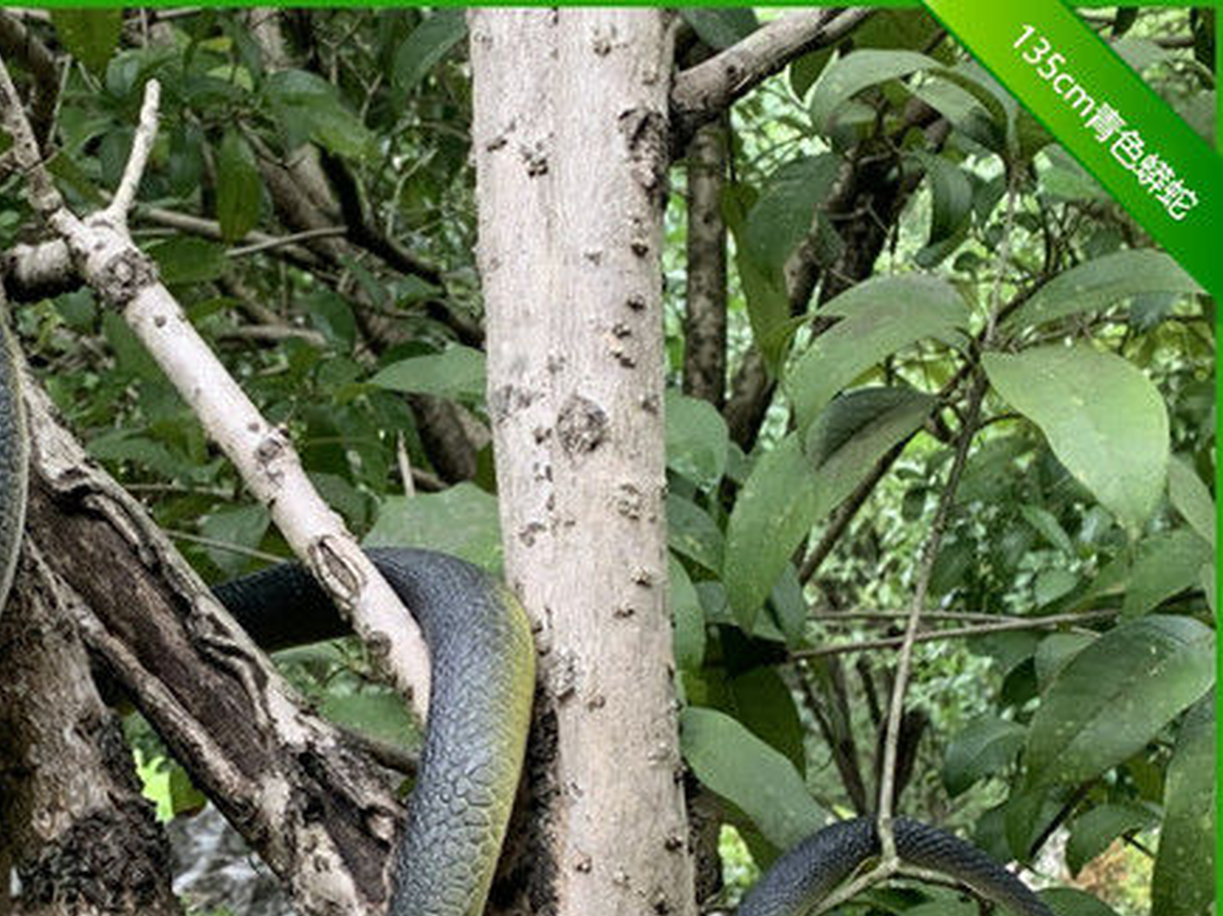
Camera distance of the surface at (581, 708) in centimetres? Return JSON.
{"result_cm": 77}
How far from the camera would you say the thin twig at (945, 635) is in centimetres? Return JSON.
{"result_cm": 106}
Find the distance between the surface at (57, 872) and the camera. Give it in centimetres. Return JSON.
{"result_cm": 80}
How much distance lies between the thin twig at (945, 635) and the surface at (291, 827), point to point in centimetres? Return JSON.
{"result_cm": 37}
